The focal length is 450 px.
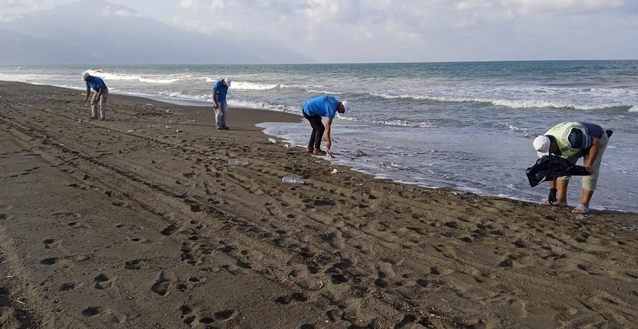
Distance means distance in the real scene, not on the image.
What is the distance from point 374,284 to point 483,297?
2.72ft

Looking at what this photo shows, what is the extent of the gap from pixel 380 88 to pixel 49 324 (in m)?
25.7

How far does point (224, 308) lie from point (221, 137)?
7638 millimetres

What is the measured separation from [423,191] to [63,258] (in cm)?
442

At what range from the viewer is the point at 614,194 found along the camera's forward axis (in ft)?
21.2

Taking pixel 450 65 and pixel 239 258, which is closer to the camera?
pixel 239 258

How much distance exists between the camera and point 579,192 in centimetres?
659

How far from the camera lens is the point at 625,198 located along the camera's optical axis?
6.26 m

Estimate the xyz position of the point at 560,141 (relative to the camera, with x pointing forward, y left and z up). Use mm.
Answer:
(5281, -2860, 267)

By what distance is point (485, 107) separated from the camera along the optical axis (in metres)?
17.7

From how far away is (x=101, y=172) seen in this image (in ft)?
21.4

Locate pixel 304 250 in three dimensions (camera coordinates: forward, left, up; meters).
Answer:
(4.11, 0.13, -0.80)

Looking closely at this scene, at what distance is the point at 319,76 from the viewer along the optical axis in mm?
46250

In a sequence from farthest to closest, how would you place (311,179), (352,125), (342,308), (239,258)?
1. (352,125)
2. (311,179)
3. (239,258)
4. (342,308)

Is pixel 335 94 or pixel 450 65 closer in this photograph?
pixel 335 94

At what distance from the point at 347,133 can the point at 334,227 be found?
7.05m

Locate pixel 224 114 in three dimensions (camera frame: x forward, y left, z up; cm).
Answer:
(1178, 249, 133)

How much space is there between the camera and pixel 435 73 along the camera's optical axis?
45.6m

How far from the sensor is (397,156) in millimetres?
8789

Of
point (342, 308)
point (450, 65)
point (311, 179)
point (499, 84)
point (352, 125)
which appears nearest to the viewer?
point (342, 308)

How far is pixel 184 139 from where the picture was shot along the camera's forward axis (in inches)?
384

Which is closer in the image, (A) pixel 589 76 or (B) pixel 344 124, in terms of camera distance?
(B) pixel 344 124

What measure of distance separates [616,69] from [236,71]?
155 feet
